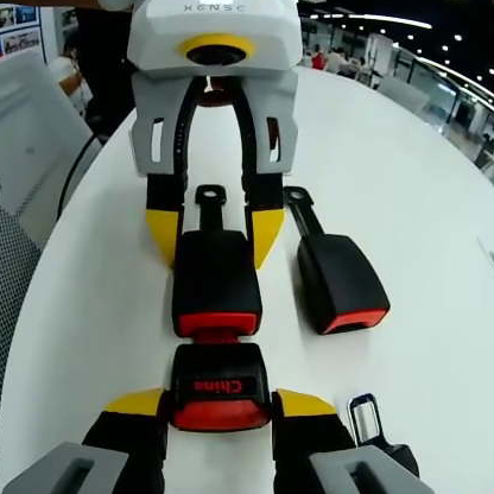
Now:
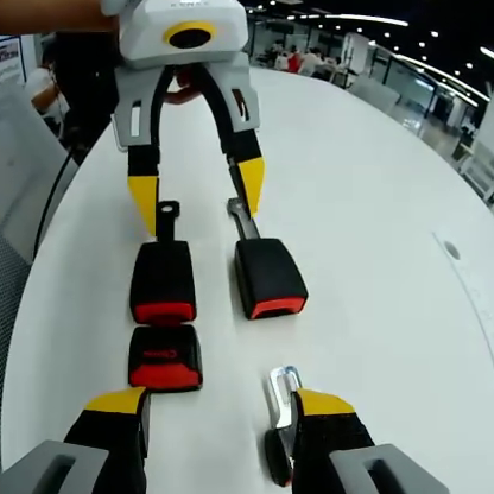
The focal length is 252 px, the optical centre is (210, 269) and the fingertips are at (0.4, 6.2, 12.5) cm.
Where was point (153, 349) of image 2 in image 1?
[207, 378]
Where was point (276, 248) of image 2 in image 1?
[347, 248]
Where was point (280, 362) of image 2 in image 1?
[356, 388]
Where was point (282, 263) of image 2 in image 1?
[357, 266]
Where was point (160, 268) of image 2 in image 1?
[209, 267]
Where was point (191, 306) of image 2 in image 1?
[256, 318]
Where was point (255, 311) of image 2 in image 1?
[332, 325]
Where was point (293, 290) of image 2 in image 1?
[376, 300]
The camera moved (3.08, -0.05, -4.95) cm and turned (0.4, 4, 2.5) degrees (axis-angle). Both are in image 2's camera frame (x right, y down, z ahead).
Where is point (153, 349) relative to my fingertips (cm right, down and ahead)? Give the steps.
Match in image 1: (207, 378)
Lens distortion: small
With the camera's turn undone = (207, 378) rotated by (-0.4, -4, -2.5) degrees = (194, 381)
Shift in x = 194 − 153 = 41 px
Pixels from centre = 194 − 210 = -16 px
Depth = (focal length × move right − pixels from centre × move ahead) ÷ shift = (252 × 3.08 − (-16) × (-4.95)) ÷ 41 = (776.16 − 79.2) ÷ 41 = 696.96 ÷ 41 = 17.0 cm
Right of the camera ≈ -4.0 cm
Down from the camera ≈ 5.7 cm
Offset = (right, down, depth) − fingertips = (-4.0, 5.7, 17.0) − (0.4, 6.2, 12.5) = (-4.4, -0.5, 4.5) cm
Is that point where the fingertips would close? no
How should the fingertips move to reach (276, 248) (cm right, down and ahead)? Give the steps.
Match in image 1: (347, 248)
Lens distortion: too large to triangulate
Depth ≈ 21.9 cm
Right of the camera = (x − centre x) × depth ÷ focal length = (276 − 210) × 21.9 ÷ 252 = 5.7 cm
Down from the camera = (y − centre y) × depth ÷ focal length = (248 − 269) × 21.9 ÷ 252 = -1.8 cm
Offset = (right, down, depth) − fingertips = (5.7, -1.8, 21.9) − (0.4, 6.2, 12.5) = (5.3, -8.0, 9.4) cm
Is that point where the fingertips would close? no
